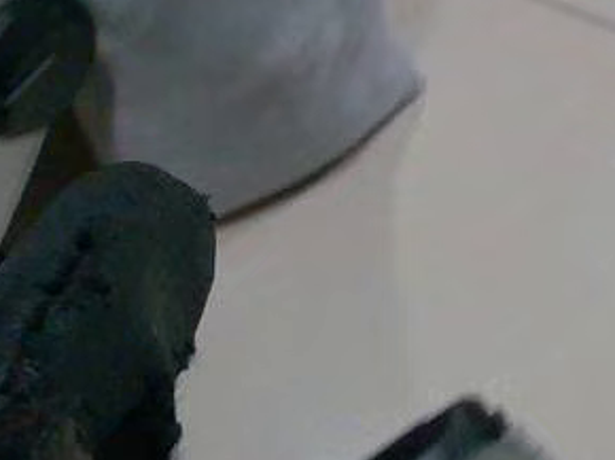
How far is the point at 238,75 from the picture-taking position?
555 mm

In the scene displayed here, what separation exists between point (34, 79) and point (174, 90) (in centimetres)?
10.5

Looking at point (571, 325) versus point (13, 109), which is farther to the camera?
point (571, 325)

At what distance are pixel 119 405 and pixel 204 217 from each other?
0.101 feet

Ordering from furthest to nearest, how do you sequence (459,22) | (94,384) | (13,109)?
(459,22)
(13,109)
(94,384)

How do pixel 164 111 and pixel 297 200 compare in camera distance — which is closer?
pixel 164 111

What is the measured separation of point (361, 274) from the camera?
0.659 m

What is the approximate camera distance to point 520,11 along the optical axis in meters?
0.751

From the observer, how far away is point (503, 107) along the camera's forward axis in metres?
0.715

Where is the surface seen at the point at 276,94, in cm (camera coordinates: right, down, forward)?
(-2.0, -9.1, 58.2)

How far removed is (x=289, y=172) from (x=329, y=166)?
0.051 m

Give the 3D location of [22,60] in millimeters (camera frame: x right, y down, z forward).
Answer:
(-142, -86, 447)

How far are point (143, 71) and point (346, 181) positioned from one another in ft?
0.703

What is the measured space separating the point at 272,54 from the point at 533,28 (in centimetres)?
30.2

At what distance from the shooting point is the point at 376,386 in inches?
24.67

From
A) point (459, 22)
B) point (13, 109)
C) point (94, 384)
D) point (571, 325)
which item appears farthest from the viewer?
point (459, 22)

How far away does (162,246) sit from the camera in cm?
8.7

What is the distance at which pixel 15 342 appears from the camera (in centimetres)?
6.8

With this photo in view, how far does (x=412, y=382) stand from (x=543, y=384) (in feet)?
0.315

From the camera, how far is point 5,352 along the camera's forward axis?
0.220 ft

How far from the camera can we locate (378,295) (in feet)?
2.140

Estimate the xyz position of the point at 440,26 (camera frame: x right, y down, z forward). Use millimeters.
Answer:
(117, -181, 747)
